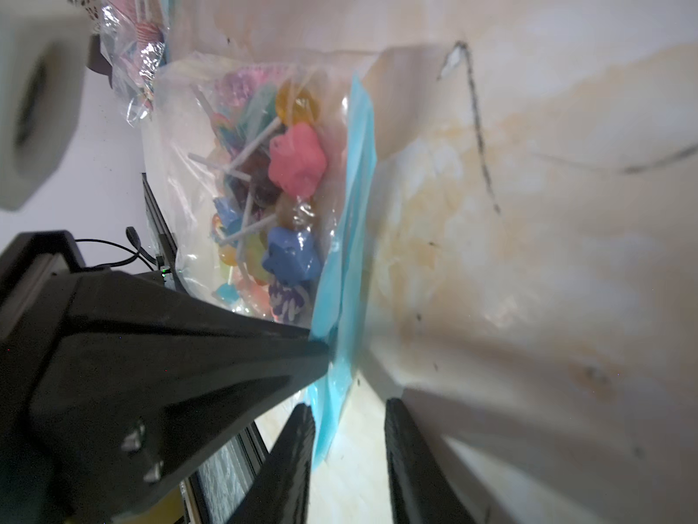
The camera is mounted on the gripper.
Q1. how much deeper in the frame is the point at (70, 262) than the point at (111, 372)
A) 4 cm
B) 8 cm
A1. A

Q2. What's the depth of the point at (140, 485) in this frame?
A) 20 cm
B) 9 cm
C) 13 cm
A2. B

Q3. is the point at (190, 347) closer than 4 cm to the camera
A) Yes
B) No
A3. B

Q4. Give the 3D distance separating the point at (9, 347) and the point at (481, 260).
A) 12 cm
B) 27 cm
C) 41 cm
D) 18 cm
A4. A

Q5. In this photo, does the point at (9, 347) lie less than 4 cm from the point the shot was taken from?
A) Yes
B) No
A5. B

